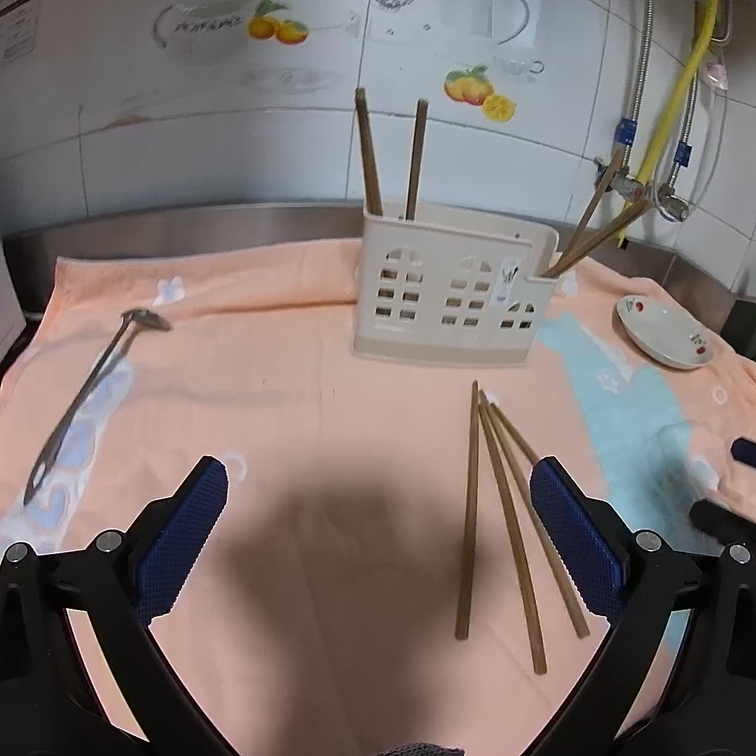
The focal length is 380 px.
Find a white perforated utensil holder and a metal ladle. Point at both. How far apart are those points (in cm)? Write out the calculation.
White perforated utensil holder: pixel (452, 287), depth ≈ 32.7 cm
Metal ladle: pixel (144, 318), depth ≈ 33.0 cm
Offset across the image ≈ 30.2 cm
Depth offset = 33.0 - 32.7 = 0.3 cm
Distance = √(offset across the image² + depth offset²) = √(30.2² + 0.3²) = 30.2 cm
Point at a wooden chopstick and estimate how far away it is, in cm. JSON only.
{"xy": [520, 557], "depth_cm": 21.9}
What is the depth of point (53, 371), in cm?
26.2
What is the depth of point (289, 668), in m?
0.151
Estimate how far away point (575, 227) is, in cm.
50.1
